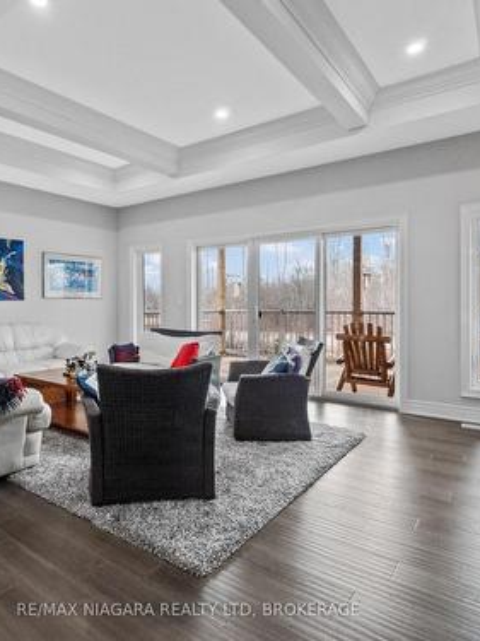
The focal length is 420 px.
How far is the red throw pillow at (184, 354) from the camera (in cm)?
461.3
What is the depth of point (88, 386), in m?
3.101
